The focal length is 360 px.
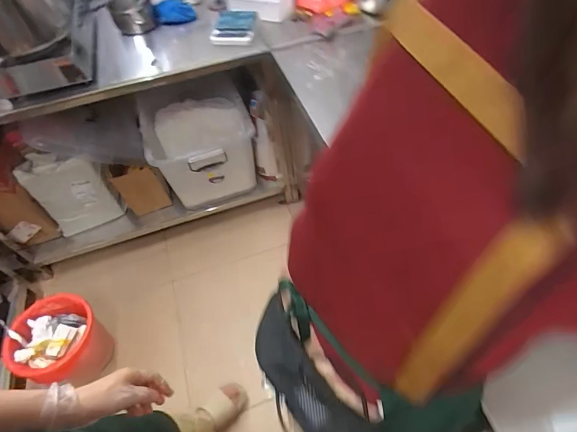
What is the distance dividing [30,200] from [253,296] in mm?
957

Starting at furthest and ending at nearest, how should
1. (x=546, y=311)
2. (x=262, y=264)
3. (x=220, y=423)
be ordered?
(x=262, y=264)
(x=220, y=423)
(x=546, y=311)

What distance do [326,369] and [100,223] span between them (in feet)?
4.727

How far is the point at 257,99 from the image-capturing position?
1.593 meters

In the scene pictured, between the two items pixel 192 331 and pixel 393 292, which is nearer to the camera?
pixel 393 292

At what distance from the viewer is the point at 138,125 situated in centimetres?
173.6

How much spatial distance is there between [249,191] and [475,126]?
4.342 feet

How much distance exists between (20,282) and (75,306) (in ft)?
1.438

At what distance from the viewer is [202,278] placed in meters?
1.633

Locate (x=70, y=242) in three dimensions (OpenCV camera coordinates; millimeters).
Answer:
(-939, 113, 1613)

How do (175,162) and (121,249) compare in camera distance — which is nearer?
(175,162)

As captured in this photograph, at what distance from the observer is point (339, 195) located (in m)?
0.449

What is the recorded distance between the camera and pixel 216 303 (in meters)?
1.594

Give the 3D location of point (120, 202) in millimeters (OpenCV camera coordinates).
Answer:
(-721, -58, 1597)

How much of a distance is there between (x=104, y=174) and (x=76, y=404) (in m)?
1.183

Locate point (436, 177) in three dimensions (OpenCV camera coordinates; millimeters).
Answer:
(179, -47, 426)

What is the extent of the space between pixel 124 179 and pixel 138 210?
0.172 metres

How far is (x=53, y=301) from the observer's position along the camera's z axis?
51.11 inches

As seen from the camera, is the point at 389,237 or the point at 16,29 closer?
the point at 389,237

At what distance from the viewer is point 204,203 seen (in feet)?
5.385

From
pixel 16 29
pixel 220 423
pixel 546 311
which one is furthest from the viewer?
pixel 220 423

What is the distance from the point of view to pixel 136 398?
519 mm

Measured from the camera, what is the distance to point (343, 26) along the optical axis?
123.3cm
